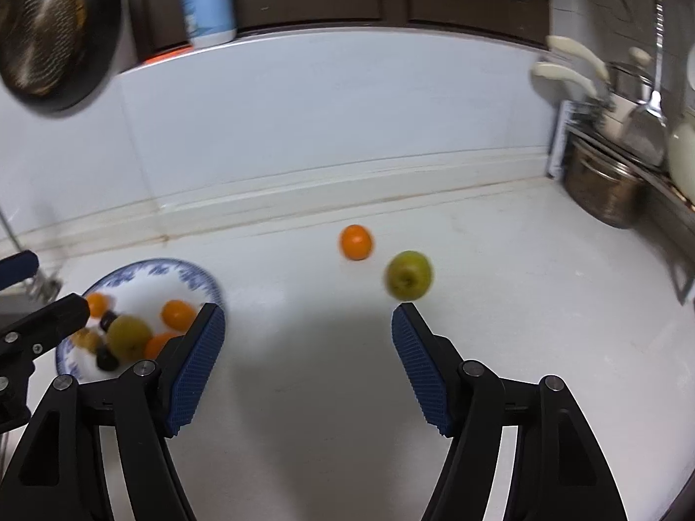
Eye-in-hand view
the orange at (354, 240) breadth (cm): 3.7
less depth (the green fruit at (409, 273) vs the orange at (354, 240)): green fruit
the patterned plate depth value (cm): 33.3
